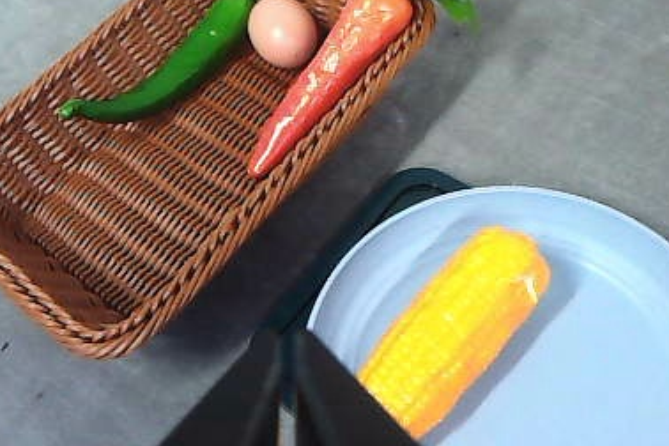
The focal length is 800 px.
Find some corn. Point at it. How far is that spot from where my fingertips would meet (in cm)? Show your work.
Where the fingertips would meet: pixel (289, 353), depth ~ 12.3 cm
Corn: pixel (471, 307), depth ~ 36.4 cm
Forward = object depth - fingertip depth = 36.4 - 12.3 = 24.1 cm
Right of the fingertips ~ 8.5 cm
Down from the fingertips ~ 3.7 cm
Distance = sqrt(forward**2 + right**2 + down**2) = sqrt(24.1**2 + 8.5**2 + 3.7**2) = 25.8 cm
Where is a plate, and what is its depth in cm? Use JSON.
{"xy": [606, 430], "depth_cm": 36.4}
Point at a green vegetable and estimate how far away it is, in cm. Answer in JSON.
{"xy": [220, 30], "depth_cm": 53.3}
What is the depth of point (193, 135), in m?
0.524
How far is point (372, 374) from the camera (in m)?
0.362
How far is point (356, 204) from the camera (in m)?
0.475
